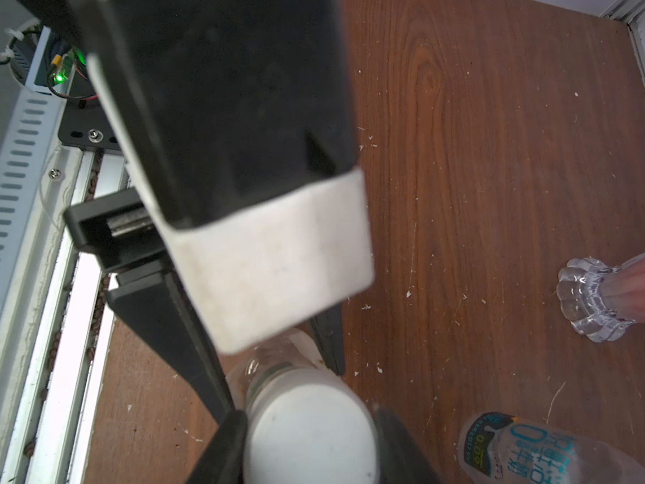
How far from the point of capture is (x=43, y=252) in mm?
256

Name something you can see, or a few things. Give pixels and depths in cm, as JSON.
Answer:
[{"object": "white cap", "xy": [312, 455], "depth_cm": 8.6}]

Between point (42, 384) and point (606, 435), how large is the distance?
1.882 feet

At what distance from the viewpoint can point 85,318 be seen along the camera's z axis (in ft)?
0.82

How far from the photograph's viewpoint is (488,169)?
1.379ft

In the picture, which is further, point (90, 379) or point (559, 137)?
point (559, 137)

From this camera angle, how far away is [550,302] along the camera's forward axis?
1.273ft

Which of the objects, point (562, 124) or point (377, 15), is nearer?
point (377, 15)

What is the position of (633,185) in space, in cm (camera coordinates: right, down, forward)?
(45.3, -7.6, 48.4)

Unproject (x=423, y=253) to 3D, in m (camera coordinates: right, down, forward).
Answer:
(0.115, 0.013, 0.357)

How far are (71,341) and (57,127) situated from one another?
0.20 metres

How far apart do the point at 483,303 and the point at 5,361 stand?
47.0 centimetres

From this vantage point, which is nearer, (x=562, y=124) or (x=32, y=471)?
(x=32, y=471)

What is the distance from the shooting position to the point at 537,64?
51.1cm

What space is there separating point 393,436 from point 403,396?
0.834 feet

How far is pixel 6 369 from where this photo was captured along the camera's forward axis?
22.5 cm

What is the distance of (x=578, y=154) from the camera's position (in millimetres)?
475

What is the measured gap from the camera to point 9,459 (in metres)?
0.21
